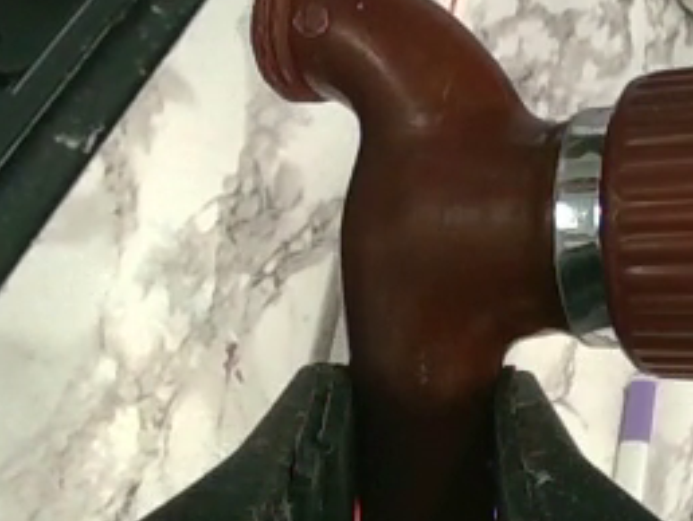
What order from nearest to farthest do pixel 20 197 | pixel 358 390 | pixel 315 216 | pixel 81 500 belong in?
pixel 358 390, pixel 81 500, pixel 20 197, pixel 315 216

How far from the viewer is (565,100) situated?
0.51m

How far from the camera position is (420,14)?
13.5cm

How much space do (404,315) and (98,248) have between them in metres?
0.25

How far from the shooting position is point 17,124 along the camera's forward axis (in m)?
0.37

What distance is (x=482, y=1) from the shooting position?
508 mm

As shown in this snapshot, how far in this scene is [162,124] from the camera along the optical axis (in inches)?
15.44

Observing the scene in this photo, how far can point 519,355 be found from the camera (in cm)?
43.7

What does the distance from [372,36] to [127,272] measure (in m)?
0.24

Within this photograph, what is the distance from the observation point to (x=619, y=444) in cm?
44.3

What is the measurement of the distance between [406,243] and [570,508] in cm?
4.6

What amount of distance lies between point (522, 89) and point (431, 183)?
0.39 meters

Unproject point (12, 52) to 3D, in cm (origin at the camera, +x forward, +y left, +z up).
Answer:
(36.8, 11.1, 7.0)

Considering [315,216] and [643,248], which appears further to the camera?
[315,216]

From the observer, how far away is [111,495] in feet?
1.09

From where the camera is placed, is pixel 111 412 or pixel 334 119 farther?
pixel 334 119

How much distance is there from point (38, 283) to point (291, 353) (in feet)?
0.29

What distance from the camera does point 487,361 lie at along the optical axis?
0.13 meters

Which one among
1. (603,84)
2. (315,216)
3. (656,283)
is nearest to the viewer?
(656,283)

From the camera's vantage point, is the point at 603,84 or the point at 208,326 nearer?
the point at 208,326

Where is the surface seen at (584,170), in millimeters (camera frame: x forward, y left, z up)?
(116, -27, 10)

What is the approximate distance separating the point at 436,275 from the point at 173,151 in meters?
0.28

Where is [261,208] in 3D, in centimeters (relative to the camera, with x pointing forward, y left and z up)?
(40.0, 3.1, 2.0)
